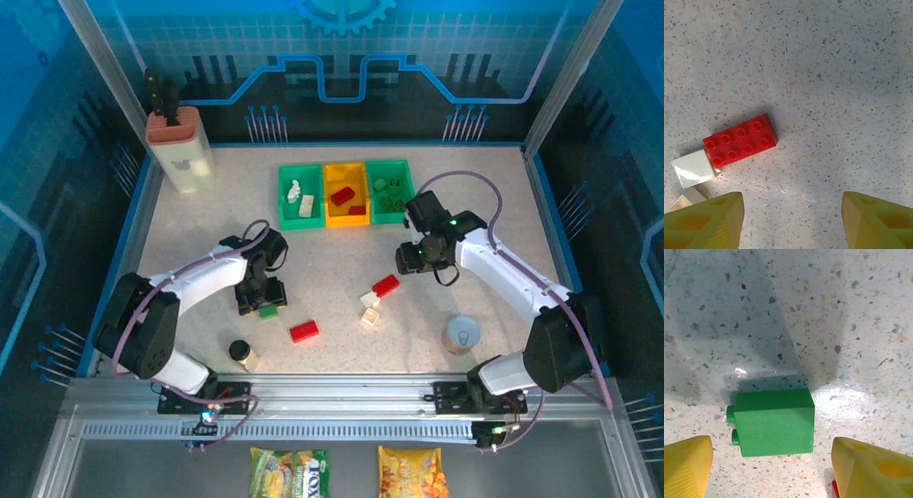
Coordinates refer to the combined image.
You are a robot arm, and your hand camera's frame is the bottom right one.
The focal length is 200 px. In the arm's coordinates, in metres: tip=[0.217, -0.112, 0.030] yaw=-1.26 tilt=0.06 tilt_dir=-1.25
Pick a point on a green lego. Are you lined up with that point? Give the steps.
Green lego: at (774, 421)
Spot straight below the gripper: (770, 433)
Offset right in the image ≈ 0.001 m
Offset up in the image ≈ 0.007 m
Image right, in the arm's axes = (cos(yaw), sin(yaw)) = (cos(-1.26), sin(-1.26)) = (0.306, -0.952)
Image up, in the arm's axes = (-sin(yaw), cos(yaw)) = (0.952, 0.306)
Move = offset right × image right + offset up × image up = 0.001 × (0.306, -0.952) + 0.007 × (0.952, 0.306) = (0.007, 0.001) m
Target = tip + move = (0.217, -0.112) + (0.007, 0.001) = (0.224, -0.111) m
Distance to move = √(0.007² + 0.001²) = 0.007 m
Lined up (within 0.02 m)? 0.007 < 0.02, so yes
